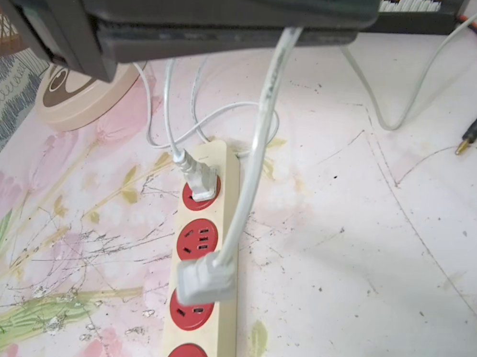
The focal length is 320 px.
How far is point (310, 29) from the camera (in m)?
0.096
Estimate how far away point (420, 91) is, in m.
0.263
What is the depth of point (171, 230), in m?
0.313
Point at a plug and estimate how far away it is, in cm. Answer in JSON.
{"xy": [200, 175], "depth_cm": 24.9}
